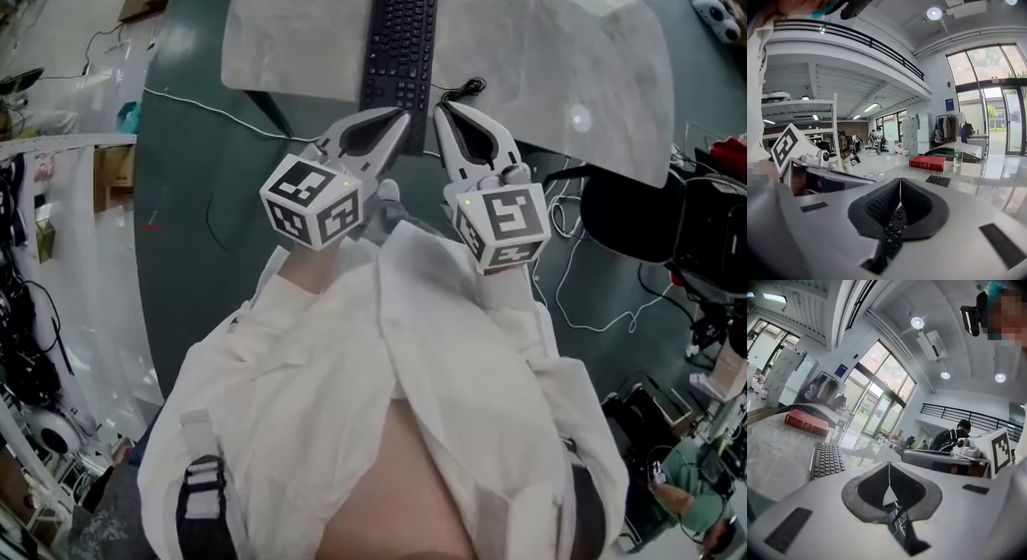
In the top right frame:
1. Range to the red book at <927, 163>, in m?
0.548
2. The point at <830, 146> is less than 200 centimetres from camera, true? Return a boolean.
true
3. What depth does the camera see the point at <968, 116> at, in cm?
213.2
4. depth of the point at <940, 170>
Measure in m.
0.478
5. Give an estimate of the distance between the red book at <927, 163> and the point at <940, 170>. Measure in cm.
10.9
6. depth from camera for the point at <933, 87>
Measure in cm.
277.9
